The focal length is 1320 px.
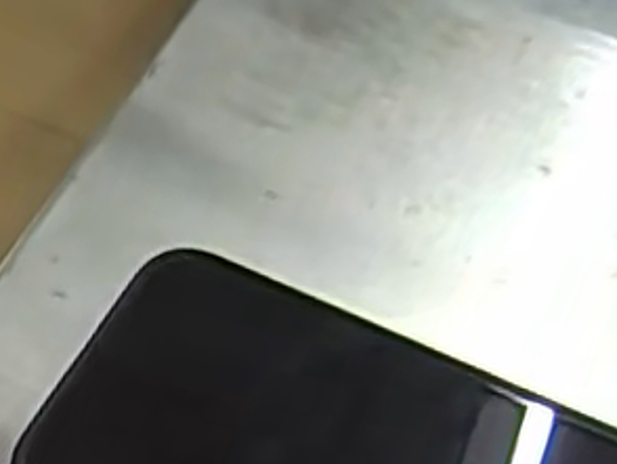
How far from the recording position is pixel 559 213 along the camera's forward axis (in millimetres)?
339

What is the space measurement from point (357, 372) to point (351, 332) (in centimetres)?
1.1

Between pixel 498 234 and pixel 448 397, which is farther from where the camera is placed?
pixel 498 234

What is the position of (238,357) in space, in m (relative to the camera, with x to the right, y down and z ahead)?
(-0.016, 0.028, 0.294)

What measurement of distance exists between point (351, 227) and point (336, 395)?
6.4cm

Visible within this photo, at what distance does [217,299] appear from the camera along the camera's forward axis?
0.304 meters

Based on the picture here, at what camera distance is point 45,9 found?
122.6cm

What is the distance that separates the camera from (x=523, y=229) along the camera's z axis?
338 millimetres

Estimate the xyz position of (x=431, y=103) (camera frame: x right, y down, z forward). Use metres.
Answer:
(0.033, -0.034, 0.355)

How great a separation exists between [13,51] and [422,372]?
100.0cm

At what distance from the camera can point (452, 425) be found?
0.280 m

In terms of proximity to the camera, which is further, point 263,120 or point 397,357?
point 263,120

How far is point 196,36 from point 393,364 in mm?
119

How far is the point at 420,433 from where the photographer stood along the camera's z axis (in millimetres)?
280

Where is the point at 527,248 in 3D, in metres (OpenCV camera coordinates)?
(0.055, 0.004, 0.334)

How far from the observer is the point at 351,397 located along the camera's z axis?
0.287m

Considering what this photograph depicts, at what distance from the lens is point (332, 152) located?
34.7cm

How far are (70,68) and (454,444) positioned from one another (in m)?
0.965

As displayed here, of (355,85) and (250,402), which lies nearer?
(250,402)

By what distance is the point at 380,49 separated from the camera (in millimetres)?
369
